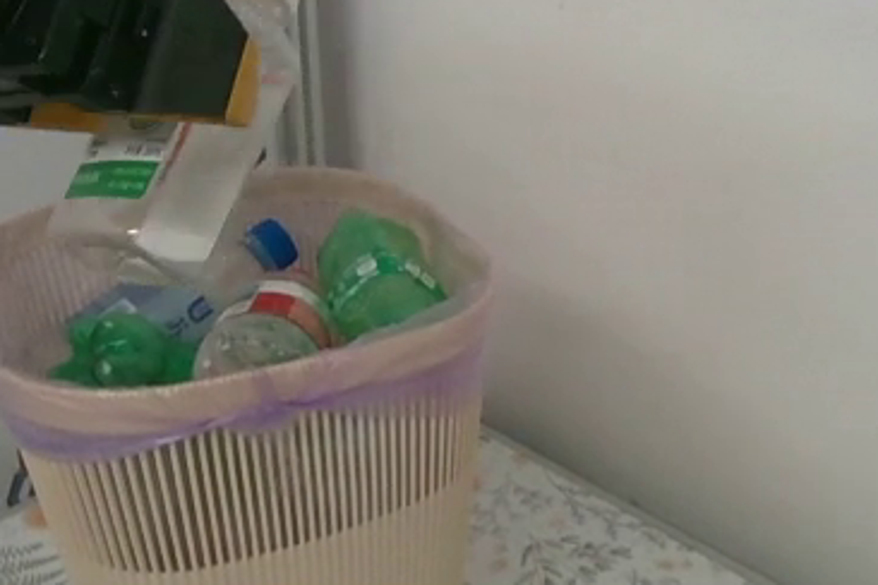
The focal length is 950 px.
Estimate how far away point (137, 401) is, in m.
0.375
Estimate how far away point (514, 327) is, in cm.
89.3
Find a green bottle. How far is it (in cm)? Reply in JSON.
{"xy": [377, 281], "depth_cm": 48.3}
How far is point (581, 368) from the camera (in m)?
0.852
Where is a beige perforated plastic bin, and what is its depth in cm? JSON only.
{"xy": [260, 526], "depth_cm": 43.3}
